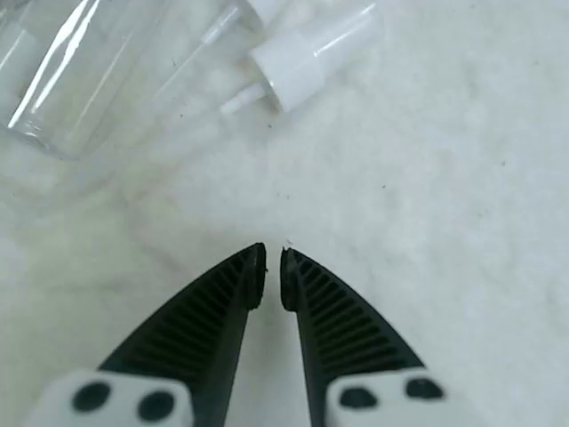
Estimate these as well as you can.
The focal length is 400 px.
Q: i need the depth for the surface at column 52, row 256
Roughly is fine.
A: It's about 16cm away.
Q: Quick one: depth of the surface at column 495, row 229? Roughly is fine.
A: Depth: 13cm.
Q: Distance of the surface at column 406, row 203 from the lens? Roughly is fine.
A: 14cm.
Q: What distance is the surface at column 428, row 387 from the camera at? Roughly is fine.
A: 8cm or so.
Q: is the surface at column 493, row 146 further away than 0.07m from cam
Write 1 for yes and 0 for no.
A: 1
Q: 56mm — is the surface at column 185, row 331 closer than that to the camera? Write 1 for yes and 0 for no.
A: 0
